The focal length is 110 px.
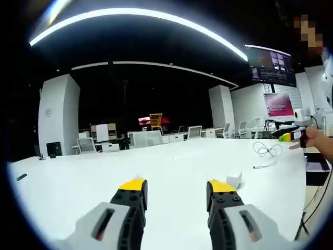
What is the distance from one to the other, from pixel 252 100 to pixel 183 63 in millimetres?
3308

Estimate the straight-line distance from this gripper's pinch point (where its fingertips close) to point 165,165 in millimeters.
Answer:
387

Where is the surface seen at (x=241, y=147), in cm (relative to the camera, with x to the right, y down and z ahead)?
(43.0, 12.4, 60.9)

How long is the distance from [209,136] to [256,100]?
280.4cm

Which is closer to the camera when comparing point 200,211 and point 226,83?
point 200,211

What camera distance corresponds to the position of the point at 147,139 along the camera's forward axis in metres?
1.614

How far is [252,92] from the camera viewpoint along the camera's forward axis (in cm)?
363.7

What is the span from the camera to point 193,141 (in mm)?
1280

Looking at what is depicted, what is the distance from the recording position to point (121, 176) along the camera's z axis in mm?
377

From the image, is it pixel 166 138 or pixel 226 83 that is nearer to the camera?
pixel 166 138

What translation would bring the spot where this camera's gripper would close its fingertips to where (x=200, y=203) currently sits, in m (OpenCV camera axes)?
(0.059, 0.113, 0.070)

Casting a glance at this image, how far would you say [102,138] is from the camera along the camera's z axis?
200.4 centimetres

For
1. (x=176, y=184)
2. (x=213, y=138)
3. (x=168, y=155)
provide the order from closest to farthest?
(x=176, y=184), (x=168, y=155), (x=213, y=138)

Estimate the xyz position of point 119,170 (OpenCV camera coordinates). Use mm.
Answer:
(-254, 197, 435)

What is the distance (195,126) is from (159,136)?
1.430 m

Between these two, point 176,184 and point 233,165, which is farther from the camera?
point 233,165

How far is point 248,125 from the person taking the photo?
383.8 cm

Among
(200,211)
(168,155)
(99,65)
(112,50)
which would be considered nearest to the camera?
(200,211)

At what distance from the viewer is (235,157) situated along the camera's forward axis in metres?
0.454

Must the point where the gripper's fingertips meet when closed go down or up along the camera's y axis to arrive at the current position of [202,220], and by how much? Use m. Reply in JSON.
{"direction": "down", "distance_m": 0.114}

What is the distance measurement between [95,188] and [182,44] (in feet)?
9.185

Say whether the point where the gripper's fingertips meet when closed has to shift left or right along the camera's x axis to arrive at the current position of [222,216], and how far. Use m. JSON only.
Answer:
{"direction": "right", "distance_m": 0.034}

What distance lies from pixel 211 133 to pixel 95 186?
3224 millimetres

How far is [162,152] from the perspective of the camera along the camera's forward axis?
32.96 inches

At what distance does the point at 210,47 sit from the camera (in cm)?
210.2

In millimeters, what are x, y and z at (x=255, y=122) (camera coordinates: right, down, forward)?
(1876, -133, 2034)

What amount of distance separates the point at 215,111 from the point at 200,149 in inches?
154.33
